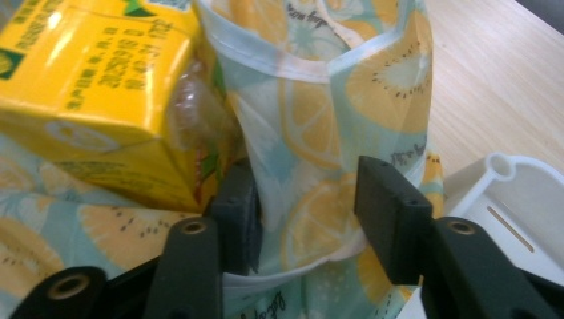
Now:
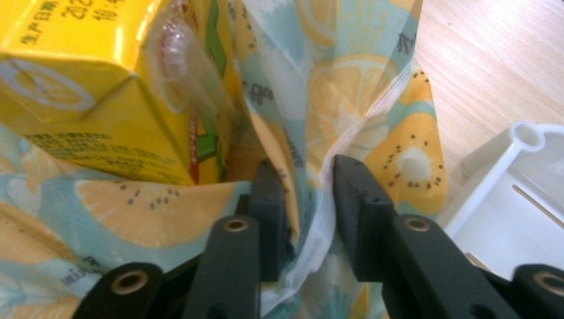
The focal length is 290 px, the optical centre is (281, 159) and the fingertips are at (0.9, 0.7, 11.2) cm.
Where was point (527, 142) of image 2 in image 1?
[499, 172]
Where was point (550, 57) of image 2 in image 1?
[534, 84]
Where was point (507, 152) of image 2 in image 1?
[481, 179]
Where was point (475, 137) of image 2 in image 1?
[457, 159]
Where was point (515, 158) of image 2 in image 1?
[489, 185]
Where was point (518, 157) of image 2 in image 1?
[491, 184]
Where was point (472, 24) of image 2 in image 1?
[465, 47]
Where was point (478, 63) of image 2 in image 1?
[467, 86]
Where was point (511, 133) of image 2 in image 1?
[486, 162]
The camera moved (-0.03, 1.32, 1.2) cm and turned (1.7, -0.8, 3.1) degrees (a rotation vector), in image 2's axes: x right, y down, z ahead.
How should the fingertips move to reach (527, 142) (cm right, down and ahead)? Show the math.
Same point in image 1: (499, 172)
Lens distortion: small
Corrected for the turn = (499, 172) rotated by (-1.7, 0.8, -3.1) degrees = (506, 169)
Parallax in y = 169 − 142 = 27 px
Pixels from centre = 169 − 159 = 10 px
Depth = (focal length × move down − pixels from centre × move ahead) ÷ parallax = (290 × 1.32 − 10 × 1.2) ÷ 27 = (382.8 − 12) ÷ 27 = 370.8 ÷ 27 = 13.7 cm
Right of the camera = (x − centre x) × depth ÷ focal length = (527 − 281) × 13.7 ÷ 290 = 11.6 cm
Down from the camera = (y − centre y) × depth ÷ focal length = (142 − 159) × 13.7 ÷ 290 = -0.8 cm
Offset = (right, down, depth) − fingertips = (11.6, -0.8, 13.7) − (0.9, 0.7, 11.2) = (10.7, -1.5, 2.5) cm
Between the fingers? no
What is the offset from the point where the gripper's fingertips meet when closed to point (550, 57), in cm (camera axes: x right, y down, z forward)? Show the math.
Same point in image 1: (534, 84)
Lens distortion: small
Corrected for the turn = (534, 84) rotated by (-1.7, 0.8, -3.1) degrees = (535, 79)
Parallax in y = 79 − 57 = 22 px
Pixels from centre = 79 − 159 = -80 px
Depth = (focal length × move down − pixels from centre × move ahead) ÷ parallax = (290 × 1.32 − (-80) × 1.2) ÷ 22 = (382.8 − (-96)) ÷ 22 = 478.8 ÷ 22 = 21.8 cm
Right of the camera = (x − centre x) × depth ÷ focal length = (550 − 281) × 21.8 ÷ 290 = 20.2 cm
Down from the camera = (y − centre y) × depth ÷ focal length = (57 − 159) × 21.8 ÷ 290 = -7.7 cm
Offset = (right, down, depth) − fingertips = (20.2, -7.7, 21.8) − (0.9, 0.7, 11.2) = (19.3, -8.4, 10.6) cm
Between the fingers? no
